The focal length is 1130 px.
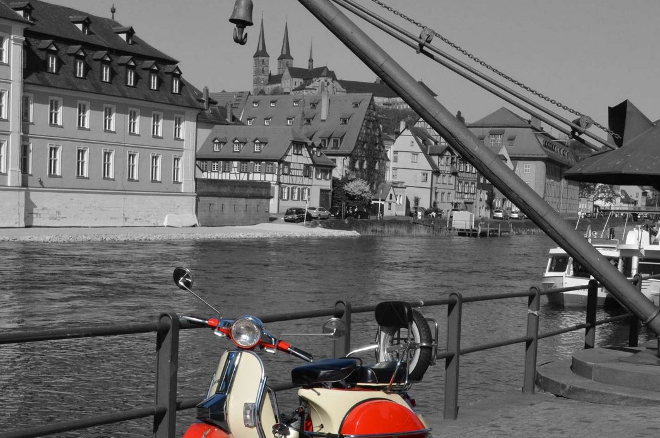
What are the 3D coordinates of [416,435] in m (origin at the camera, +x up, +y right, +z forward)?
(-1.25, 0.50, 6.48)

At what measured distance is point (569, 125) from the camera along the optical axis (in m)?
12.7

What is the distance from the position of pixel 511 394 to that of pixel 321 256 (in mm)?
46085

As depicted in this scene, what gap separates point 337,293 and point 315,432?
1147 inches

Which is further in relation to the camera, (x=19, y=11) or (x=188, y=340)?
(x=19, y=11)

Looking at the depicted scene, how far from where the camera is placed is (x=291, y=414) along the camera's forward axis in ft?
21.0

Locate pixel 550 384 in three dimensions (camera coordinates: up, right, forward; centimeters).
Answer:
(-174, 232, 1189)

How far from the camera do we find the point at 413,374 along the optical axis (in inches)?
262

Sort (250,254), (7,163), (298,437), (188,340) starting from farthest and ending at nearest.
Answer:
(7,163) → (250,254) → (188,340) → (298,437)

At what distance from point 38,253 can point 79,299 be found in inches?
842

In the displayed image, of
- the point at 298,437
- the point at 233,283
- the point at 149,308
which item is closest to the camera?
the point at 298,437

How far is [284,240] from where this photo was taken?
254ft

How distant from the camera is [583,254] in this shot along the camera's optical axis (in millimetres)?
12315

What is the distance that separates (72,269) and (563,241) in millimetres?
31674

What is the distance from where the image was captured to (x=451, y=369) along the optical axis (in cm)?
1007

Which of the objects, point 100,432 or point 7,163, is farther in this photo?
point 7,163

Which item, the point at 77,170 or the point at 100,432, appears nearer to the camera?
the point at 100,432

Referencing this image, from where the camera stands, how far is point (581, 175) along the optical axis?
1208 centimetres

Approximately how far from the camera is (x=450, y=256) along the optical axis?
217ft

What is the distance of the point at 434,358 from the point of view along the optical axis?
22.5 feet

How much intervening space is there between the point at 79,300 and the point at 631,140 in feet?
67.0

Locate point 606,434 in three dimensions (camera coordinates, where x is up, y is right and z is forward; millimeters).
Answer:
(-1771, 2264, 9246)

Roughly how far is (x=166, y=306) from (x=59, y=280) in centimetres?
837
